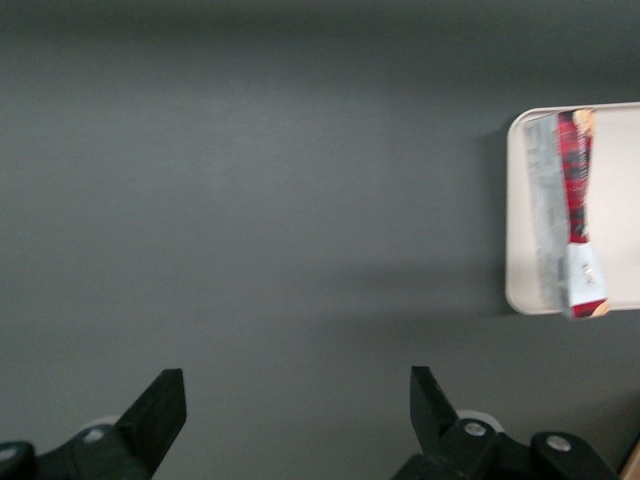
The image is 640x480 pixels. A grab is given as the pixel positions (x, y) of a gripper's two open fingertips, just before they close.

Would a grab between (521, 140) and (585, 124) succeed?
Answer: No

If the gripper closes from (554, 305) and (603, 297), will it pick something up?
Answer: No

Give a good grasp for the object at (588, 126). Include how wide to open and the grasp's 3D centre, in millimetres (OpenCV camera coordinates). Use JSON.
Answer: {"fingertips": [[540, 214], [587, 202]], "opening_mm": 57, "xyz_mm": [283, -44, 453]}

